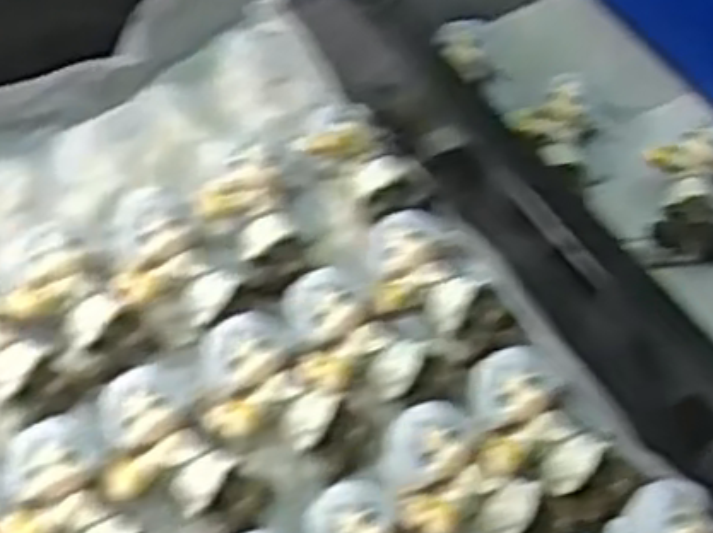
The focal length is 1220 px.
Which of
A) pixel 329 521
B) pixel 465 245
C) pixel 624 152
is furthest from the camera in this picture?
pixel 624 152

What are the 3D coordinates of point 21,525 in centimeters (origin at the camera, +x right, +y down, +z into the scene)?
(-10.0, 7.8, 37.9)

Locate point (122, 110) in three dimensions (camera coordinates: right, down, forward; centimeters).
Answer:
(-9.2, -6.2, 49.5)

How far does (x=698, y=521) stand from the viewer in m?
0.355

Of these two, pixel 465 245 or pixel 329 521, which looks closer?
pixel 329 521

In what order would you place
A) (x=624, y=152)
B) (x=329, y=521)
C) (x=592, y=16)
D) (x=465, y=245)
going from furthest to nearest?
1. (x=592, y=16)
2. (x=624, y=152)
3. (x=465, y=245)
4. (x=329, y=521)

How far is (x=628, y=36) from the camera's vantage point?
0.536 m

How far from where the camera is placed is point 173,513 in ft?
1.295

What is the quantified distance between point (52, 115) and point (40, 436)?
155 millimetres

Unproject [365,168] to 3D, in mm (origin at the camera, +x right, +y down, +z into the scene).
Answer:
(3, -37, 455)

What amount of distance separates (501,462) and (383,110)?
0.513 feet

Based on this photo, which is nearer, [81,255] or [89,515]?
[89,515]

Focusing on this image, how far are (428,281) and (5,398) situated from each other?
5.71 inches

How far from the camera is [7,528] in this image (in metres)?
0.380

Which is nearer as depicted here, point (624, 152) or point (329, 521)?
point (329, 521)

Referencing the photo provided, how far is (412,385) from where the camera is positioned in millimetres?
406

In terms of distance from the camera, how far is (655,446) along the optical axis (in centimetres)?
37.9

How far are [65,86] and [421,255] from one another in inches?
6.56

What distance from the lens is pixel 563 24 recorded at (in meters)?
0.555

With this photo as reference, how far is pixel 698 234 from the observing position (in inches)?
17.87

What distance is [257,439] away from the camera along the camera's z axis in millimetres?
403

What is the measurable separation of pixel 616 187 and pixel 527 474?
15.0 cm

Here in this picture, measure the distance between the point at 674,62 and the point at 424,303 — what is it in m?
0.188
